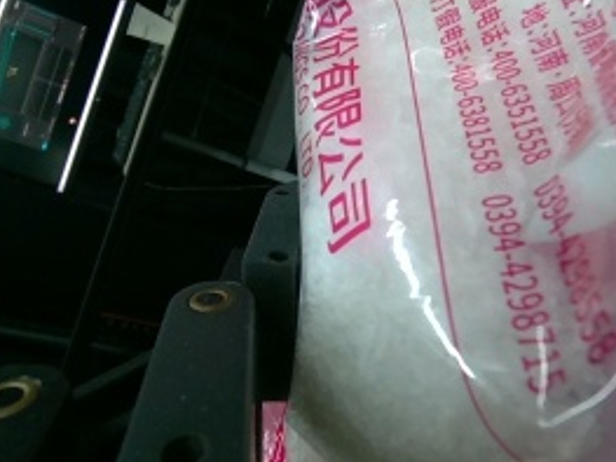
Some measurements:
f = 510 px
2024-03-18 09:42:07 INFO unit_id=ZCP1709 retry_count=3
Question: From the camera, how far is pixel (19, 338)? A rough figure will do.
Answer: Approximately 1.9 m.

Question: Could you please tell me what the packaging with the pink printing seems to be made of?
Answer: It seems to be made of clear, shiny plastic.

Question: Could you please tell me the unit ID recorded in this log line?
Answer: The unit ID recorded is ZCP1709.

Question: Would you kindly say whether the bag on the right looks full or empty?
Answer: It looks full

Question: Tell me the distance from the viewpoint to the spot near (31, 71). A rough figure will do.
Answer: That's 1.5 m.

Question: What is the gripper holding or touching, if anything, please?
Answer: Possibly touching the bag with pink writing

Question: please estimate depth for pixel (36, 52)
A rough figure will do.
Answer: It's roughly 1.5 m from the lens.

Question: Report the depth value at pixel (277, 71). A rough figure will do.
Answer: About 1.6 m.

